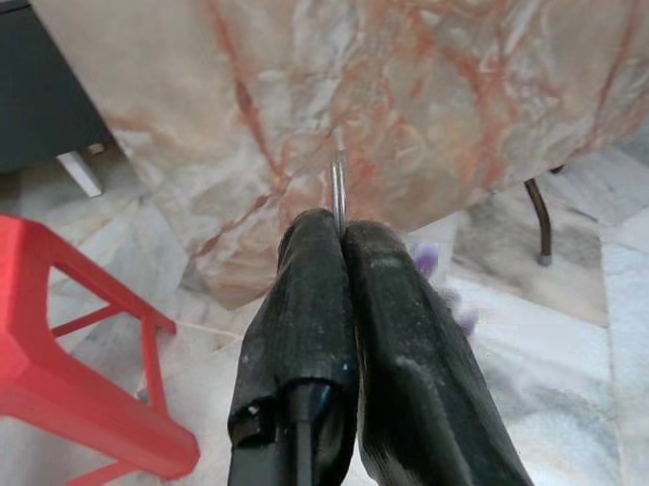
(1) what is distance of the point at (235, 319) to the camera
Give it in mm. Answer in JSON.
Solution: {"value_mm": 933}
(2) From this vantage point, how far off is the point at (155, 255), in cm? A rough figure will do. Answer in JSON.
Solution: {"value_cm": 110}
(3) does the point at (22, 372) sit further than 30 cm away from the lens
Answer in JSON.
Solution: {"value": true}
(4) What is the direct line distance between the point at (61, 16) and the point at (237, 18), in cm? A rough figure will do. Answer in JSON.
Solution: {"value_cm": 15}
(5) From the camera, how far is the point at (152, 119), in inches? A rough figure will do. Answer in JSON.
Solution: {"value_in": 16}
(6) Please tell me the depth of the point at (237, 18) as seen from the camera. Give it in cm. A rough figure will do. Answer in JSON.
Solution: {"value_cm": 39}
